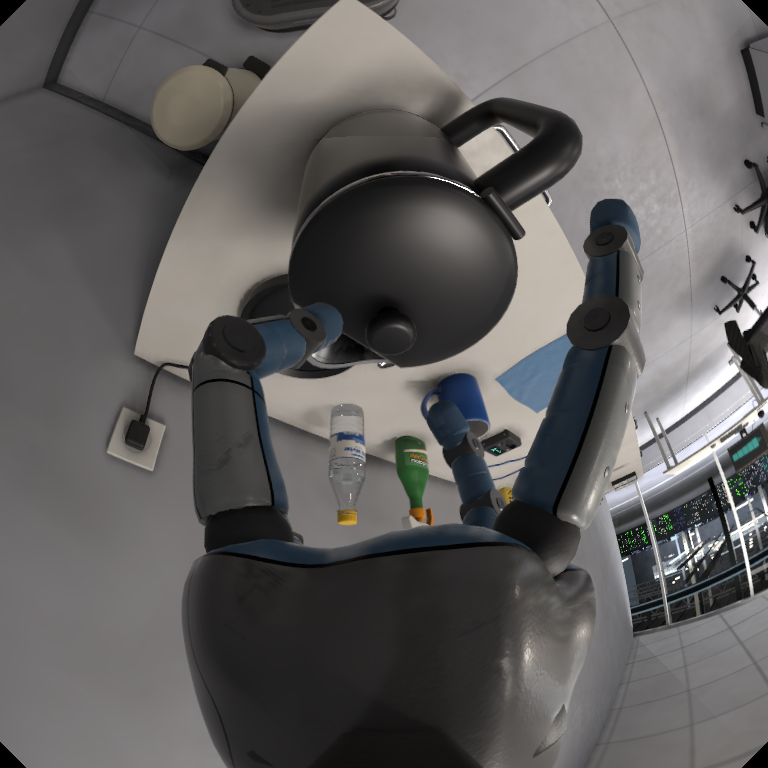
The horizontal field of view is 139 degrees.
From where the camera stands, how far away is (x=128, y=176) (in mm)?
552

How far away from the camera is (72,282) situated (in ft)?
1.235

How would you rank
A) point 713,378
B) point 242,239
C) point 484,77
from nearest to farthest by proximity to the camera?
point 242,239
point 484,77
point 713,378

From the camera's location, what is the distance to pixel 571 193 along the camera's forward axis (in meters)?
1.022

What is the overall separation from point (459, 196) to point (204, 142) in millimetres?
871

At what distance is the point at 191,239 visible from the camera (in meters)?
0.300

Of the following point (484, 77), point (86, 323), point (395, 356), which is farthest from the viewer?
point (484, 77)

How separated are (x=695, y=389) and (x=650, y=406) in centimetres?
76.9

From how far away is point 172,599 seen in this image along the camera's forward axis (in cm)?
31.4

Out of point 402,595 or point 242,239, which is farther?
point 242,239

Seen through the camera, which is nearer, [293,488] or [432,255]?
[432,255]

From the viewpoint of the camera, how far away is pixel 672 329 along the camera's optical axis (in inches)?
65.67

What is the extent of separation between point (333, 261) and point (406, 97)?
22.3 centimetres

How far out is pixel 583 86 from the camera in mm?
631

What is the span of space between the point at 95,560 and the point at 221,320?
19.23 inches

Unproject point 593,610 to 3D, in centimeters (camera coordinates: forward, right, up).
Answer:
(3.9, 4.0, -4.3)

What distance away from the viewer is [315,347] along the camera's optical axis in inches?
3.58

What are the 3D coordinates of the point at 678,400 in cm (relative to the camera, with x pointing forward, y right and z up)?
(256.4, 344.9, -19.3)

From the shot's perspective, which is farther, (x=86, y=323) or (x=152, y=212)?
(x=152, y=212)

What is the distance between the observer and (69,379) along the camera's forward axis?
33.3cm

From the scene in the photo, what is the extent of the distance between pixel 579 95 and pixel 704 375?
333.1cm

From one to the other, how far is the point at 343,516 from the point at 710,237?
239.9 centimetres

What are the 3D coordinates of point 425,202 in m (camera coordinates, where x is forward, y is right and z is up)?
(0.112, 0.017, 0.073)
